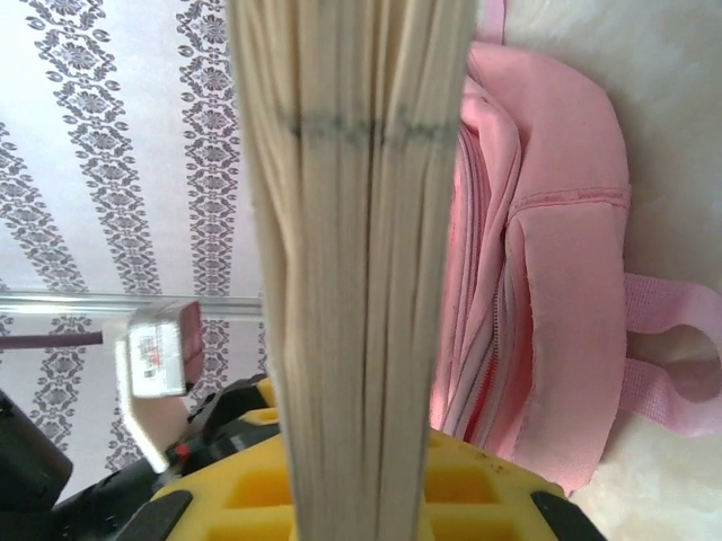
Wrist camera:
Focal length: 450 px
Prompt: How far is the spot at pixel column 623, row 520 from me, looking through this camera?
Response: 202 millimeters

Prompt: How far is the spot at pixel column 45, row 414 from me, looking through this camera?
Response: 793 millimeters

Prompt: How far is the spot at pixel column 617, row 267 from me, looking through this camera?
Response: 191 millimeters

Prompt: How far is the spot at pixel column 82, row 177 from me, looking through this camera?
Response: 608 millimeters

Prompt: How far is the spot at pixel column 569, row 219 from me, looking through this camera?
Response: 196 millimeters

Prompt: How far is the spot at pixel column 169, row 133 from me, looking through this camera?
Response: 553 millimeters

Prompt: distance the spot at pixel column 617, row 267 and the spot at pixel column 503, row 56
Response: 142 millimeters

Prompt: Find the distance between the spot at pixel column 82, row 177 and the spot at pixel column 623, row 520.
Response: 694 millimeters

